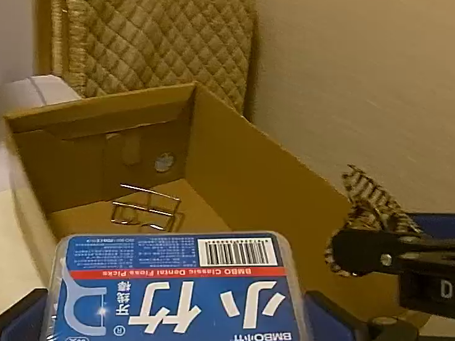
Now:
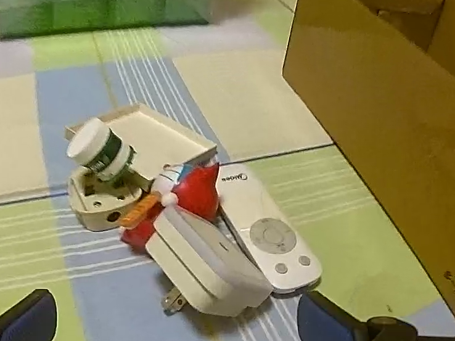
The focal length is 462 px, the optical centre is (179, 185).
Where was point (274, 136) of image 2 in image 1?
out of view
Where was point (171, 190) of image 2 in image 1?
out of view
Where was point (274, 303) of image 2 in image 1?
out of view
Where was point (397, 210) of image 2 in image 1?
out of view
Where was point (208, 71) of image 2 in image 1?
out of view
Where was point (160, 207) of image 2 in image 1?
out of view
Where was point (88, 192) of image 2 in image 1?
out of view
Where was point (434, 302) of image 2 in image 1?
out of view
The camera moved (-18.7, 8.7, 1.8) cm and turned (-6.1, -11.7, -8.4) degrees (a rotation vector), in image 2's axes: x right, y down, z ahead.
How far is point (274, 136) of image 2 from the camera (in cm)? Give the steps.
In image 1: out of view, so can't triangulate
Depth by eye ≈ 40.6 cm
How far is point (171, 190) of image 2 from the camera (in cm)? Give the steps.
In image 1: out of view, so can't triangulate
Depth by eye ≈ 28.6 cm
